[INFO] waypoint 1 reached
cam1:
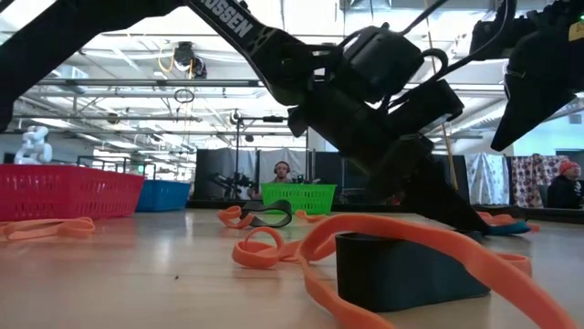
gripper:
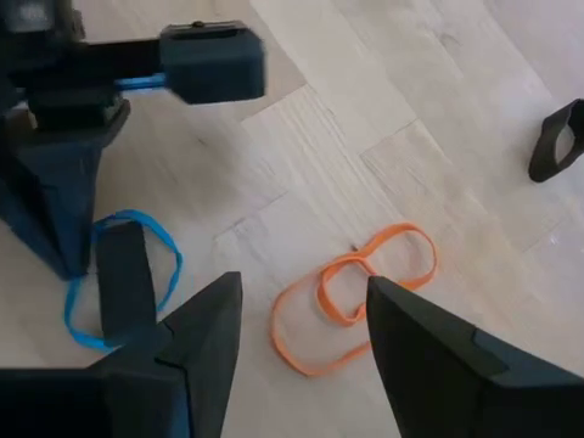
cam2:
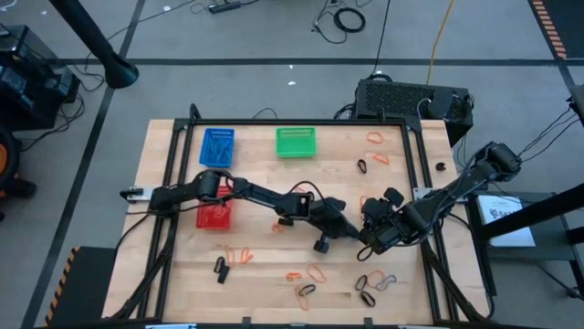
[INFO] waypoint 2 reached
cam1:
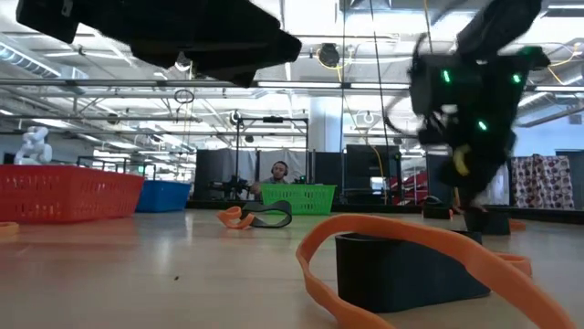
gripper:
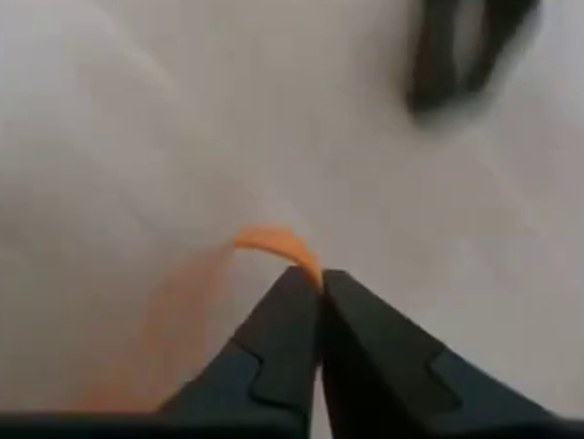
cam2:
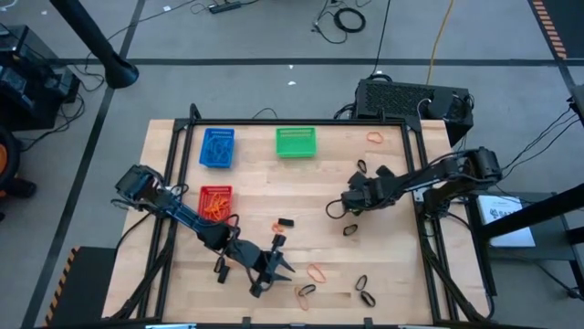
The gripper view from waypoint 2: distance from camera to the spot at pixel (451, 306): 155 millimetres
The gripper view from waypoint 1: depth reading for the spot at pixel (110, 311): 162 millimetres
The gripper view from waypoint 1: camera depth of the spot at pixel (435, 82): 248 millimetres
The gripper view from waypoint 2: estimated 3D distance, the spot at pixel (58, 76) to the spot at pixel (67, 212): 26 millimetres
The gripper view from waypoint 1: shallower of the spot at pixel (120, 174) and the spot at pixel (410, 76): The spot at pixel (120, 174)
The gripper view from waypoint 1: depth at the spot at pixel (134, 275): 168 millimetres
